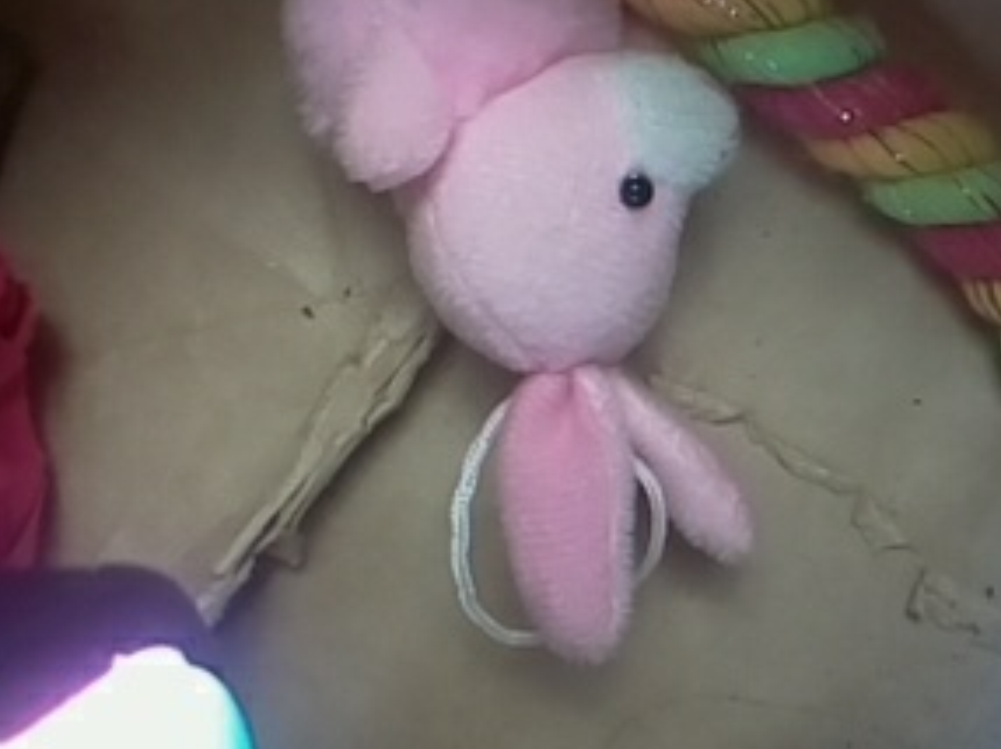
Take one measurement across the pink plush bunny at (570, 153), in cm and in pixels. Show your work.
True size ≈ 4.1 cm
Edge pixels: (402, 208), (728, 102)
Apparent size = √((728 − 402)² + (208 − 102)²) = 343 px
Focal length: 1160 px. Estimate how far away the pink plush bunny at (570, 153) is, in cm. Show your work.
Depth = focal length × true size / apparent size = 1160 × 4.1 / 343 = 13.9 cm
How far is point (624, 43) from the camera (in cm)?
15.1
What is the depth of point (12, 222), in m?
0.171
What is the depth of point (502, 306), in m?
0.135
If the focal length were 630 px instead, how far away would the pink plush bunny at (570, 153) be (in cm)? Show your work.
Depth = focal length × true size / apparent size = 630 × 4.1 / 343 = 7.5 cm
